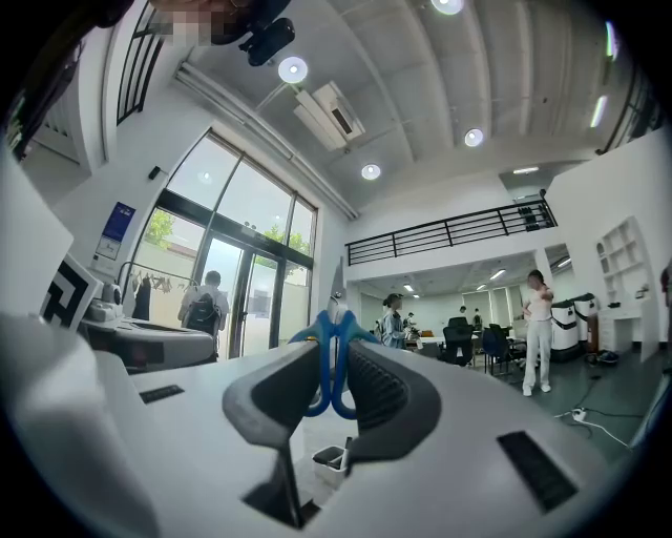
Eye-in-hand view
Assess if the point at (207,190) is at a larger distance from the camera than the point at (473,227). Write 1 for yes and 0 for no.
0

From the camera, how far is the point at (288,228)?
I'd say 366 cm.

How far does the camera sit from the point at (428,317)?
Roughly 610 cm from the viewpoint.

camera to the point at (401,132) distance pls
About 348 cm.

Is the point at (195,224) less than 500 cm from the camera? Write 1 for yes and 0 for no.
1

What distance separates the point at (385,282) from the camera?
That's 522 cm.

